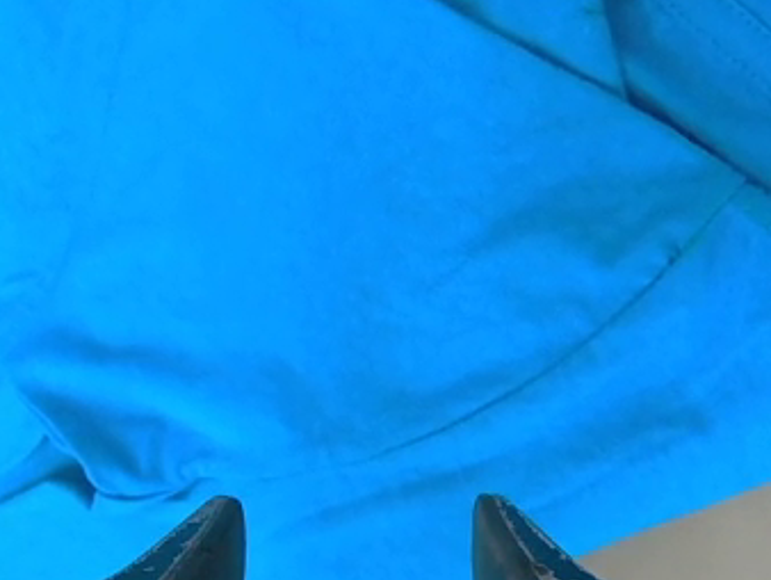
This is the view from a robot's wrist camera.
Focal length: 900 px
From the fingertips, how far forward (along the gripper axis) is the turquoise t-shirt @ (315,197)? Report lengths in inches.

about 4.4 in

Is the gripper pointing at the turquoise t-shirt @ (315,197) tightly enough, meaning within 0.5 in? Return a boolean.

false

